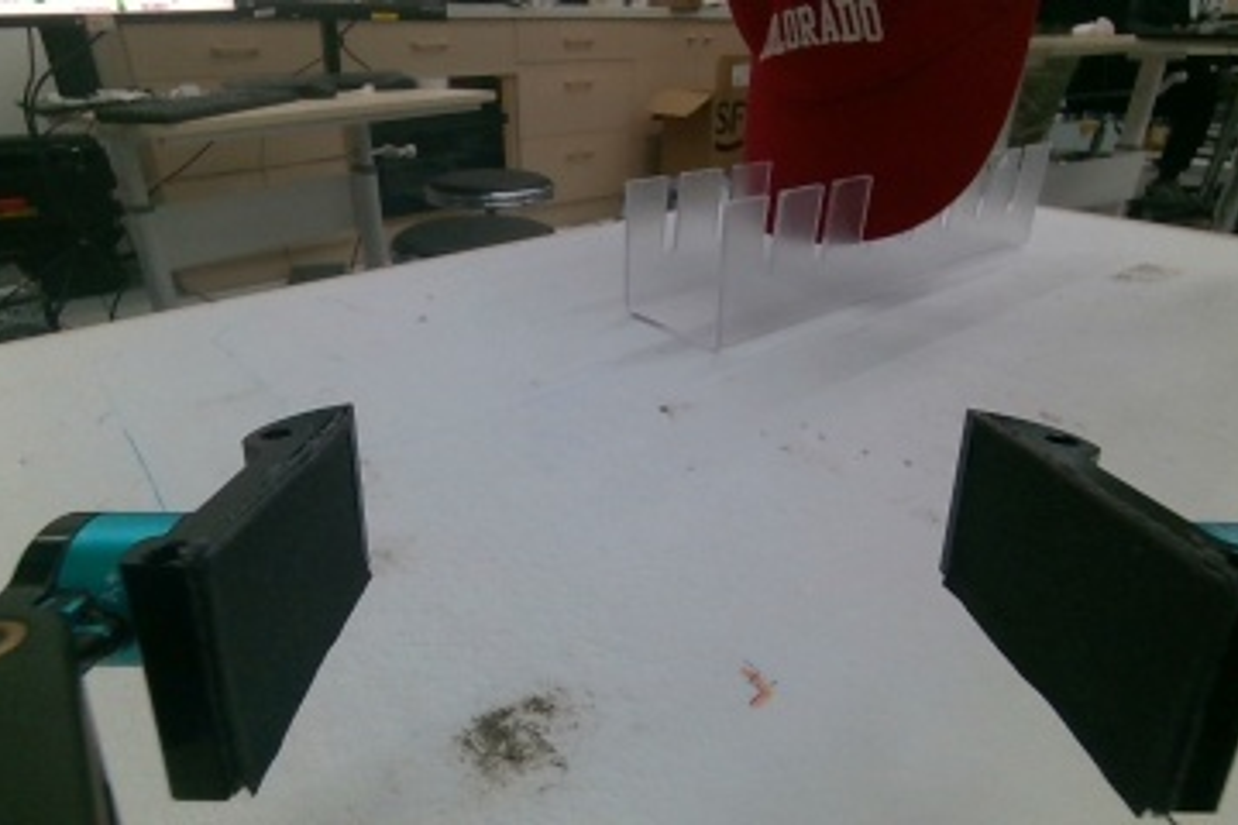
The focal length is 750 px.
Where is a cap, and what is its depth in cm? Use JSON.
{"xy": [888, 77], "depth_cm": 35.0}
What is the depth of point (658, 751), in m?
0.156
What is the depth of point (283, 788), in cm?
14.9
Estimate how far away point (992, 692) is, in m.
0.168
